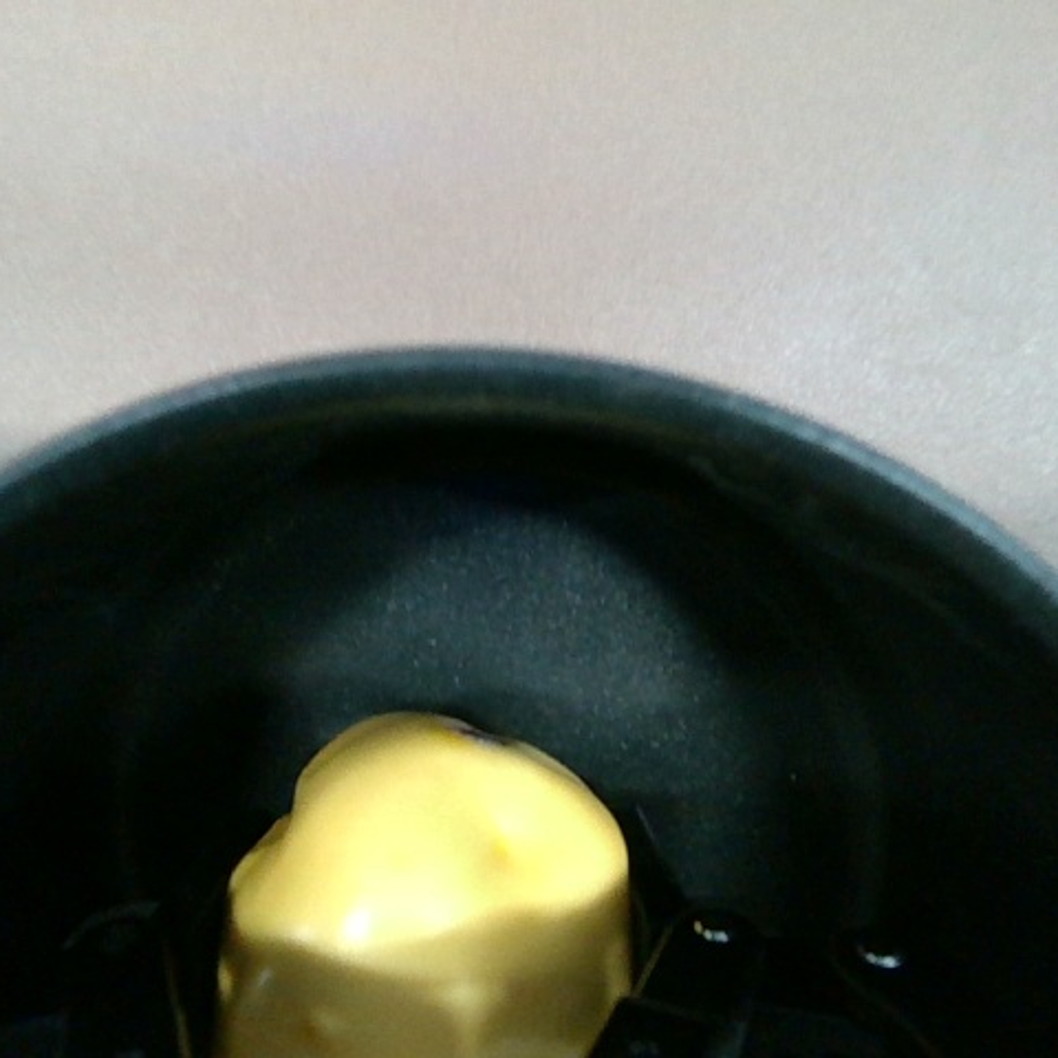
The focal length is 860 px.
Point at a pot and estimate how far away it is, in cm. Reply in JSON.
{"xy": [510, 554], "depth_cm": 16.2}
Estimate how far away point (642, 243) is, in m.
0.159
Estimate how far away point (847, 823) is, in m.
0.163
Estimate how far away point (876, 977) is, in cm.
10.0
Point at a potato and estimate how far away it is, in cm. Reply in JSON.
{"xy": [433, 882], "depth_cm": 11.9}
